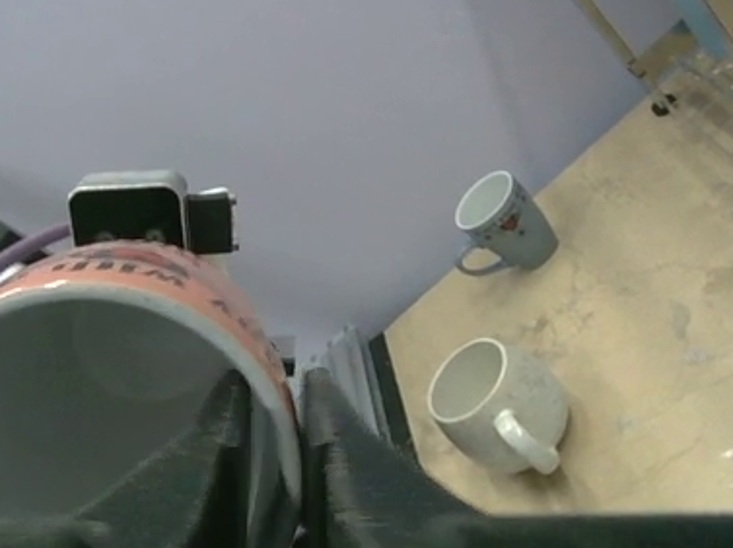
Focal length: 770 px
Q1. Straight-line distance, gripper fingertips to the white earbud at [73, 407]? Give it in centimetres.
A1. No white earbud in view, so I can't say.

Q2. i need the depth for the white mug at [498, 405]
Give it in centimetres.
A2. Depth: 56.4cm.

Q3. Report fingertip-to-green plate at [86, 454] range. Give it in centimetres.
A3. This image doesn't seem to have a green plate in it.

